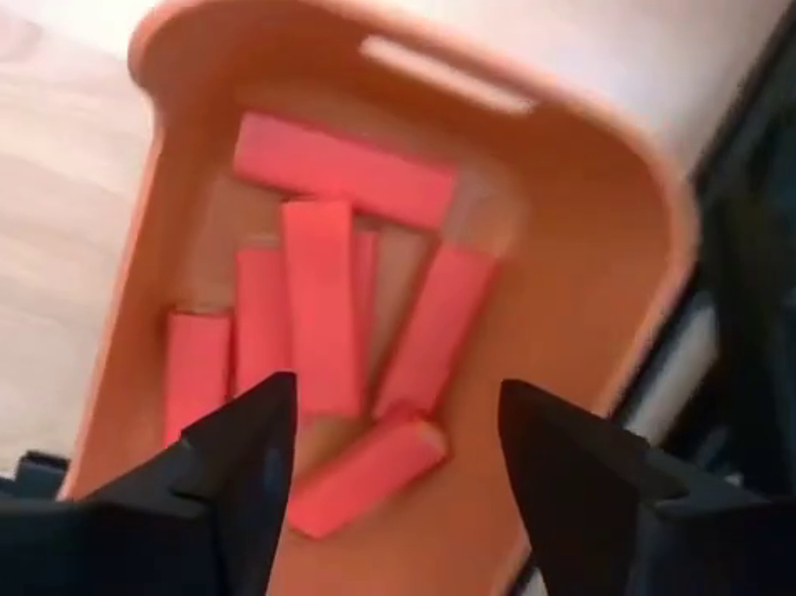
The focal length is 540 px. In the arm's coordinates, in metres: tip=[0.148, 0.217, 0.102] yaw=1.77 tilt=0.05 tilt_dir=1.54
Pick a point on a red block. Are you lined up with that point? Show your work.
Red block: pixel (292, 158)
Going straight down, the gripper lands at: (362, 260)
Error right in the image ≈ -0.024 m
Error up in the image ≈ 0.033 m
Image right, in the arm's axes = (cos(yaw), sin(yaw)) = (cos(1.77), sin(1.77)) = (-0.198, 0.980)
Image up, in the arm's axes = (-sin(yaw), cos(yaw)) = (-0.980, -0.198)
Move = error right * image right + error up * image up = -0.024 * (-0.198, 0.980) + 0.033 * (-0.980, -0.198) = (-0.028, -0.030) m
New position = tip + move = (0.148, 0.217) + (-0.028, -0.030) = (0.120, 0.187) m
Distance to move = sqrt((-0.028)^2 + (-0.030)^2) = 0.041 m
Lined up (within 0.02 m)? 0.041 >= 0.02, so no
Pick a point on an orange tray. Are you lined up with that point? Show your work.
Orange tray: pixel (570, 201)
Going straight down, the gripper lands at: (362, 260)
Error right in the image ≈ 0.065 m
Error up in the image ≈ 0.023 m
Image right, in the arm's axes = (cos(yaw), sin(yaw)) = (cos(1.77), sin(1.77)) = (-0.198, 0.980)
Image up, in the arm's axes = (-sin(yaw), cos(yaw)) = (-0.980, -0.198)
Move = error right * image right + error up * image up = 0.065 * (-0.198, 0.980) + 0.023 * (-0.980, -0.198) = (-0.035, 0.059) m
New position = tip + move = (0.148, 0.217) + (-0.035, 0.059) = (0.113, 0.276) m
Distance to move = sqrt((-0.035)^2 + 0.059^2) = 0.069 m
Lined up (within 0.02 m)? 0.069 >= 0.02, so no
